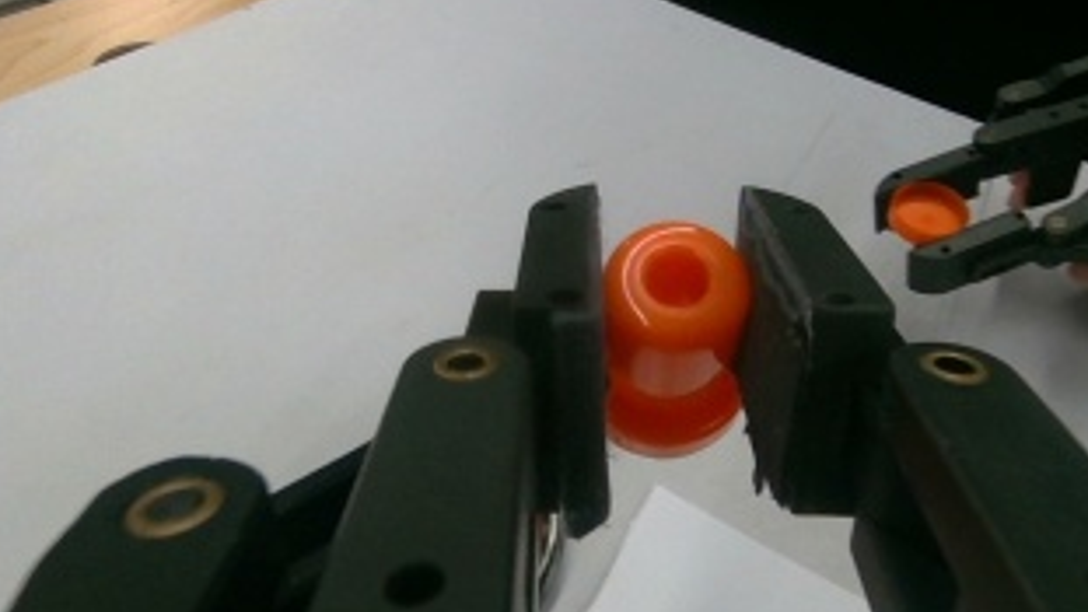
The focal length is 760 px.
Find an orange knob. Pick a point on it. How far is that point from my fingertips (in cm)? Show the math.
Where the fingertips would meet: at (649, 292), depth ≈ 10.8 cm
Orange knob: at (673, 267), depth ≈ 10.3 cm
Forward = object depth − fingertip depth = 10.3 − 10.8 = -0.5 cm
Right of the fingertips ≈ 0.3 cm
Down from the fingertips ≈ -0.3 cm
Total distance = √(forward² + right² + down²) = √((-0.5)² + 0.3² + (-0.3)²) = 0.7 cm
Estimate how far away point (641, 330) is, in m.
0.098
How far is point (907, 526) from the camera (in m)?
0.076
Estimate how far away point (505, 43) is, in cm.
42.1
